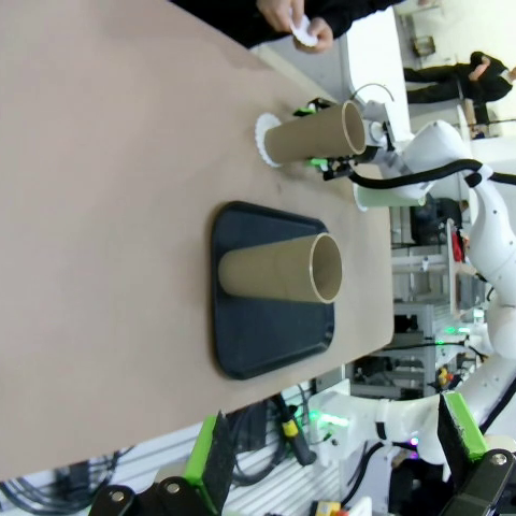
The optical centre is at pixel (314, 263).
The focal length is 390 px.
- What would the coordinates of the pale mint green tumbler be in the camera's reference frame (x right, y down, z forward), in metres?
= (0.165, -0.154, 0.949)
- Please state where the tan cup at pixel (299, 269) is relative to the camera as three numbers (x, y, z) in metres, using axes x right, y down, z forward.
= (-0.017, 0.006, 0.454)
